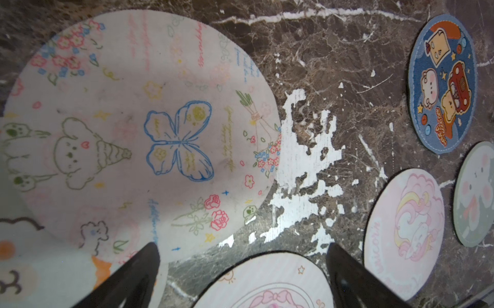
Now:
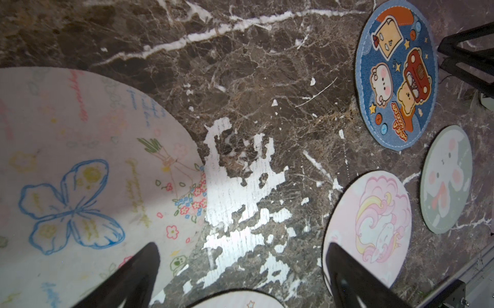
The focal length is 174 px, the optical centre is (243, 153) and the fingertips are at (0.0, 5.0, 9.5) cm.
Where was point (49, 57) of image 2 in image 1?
[183, 9]
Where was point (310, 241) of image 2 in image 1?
[355, 223]
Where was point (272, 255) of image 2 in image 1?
[323, 227]
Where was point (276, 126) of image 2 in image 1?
[339, 107]
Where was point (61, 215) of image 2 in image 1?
[171, 143]
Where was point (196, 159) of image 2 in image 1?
[277, 120]
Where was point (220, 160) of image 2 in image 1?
[293, 126]
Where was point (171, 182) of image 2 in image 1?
[255, 135]
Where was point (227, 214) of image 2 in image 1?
[292, 177]
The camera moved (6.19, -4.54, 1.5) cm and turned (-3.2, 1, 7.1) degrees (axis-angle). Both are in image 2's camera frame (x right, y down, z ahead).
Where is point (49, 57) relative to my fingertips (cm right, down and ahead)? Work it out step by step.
Match in image 1: (183, 9)
Lens distortion: small
Without the rotation = (183, 9) rotated by (3.2, -1, -7.1) degrees = (158, 0)
Shift in x = 158 - 49 = 109 px
Pixels from centre = 158 - 243 = -85 px
Depth = (focal length · move right - pixels from centre · move ahead) / shift = (174 · 6.19 - (-85) · 1.5) / 109 = (1077.06 - (-127.5)) / 109 = 1204.56 / 109 = 11.1 cm
Right of the camera ≈ -12.4 cm
Down from the camera ≈ -5.8 cm
From the fingertips = (right, down, depth) - fingertips = (-12.4, -5.8, 11.1) - (0.0, 5.0, 9.5) = (-12.4, -10.8, 1.6) cm
Would the fingertips close on that exact spot? no
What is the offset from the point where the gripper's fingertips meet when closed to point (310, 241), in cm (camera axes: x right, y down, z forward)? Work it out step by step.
Match in image 1: (355, 223)
Lens distortion: small
Without the rotation = (355, 223) rotated by (3.2, -1, -7.1) degrees = (356, 198)
Shift in x = 356 - 310 = 46 px
Pixels from centre = 356 - 243 = 113 px
Depth = (focal length · move right - pixels from centre · move ahead) / shift = (174 · 6.19 - 113 · 1.5) / 46 = (1077.06 - 169.5) / 46 = 907.56 / 46 = 19.7 cm
Right of the camera ≈ 7.7 cm
Down from the camera ≈ 9.5 cm
From the fingertips = (right, down, depth) - fingertips = (7.7, 9.5, 19.7) - (0.0, 5.0, 9.5) = (7.7, 4.5, 10.2) cm
Would the fingertips close on that exact spot? no
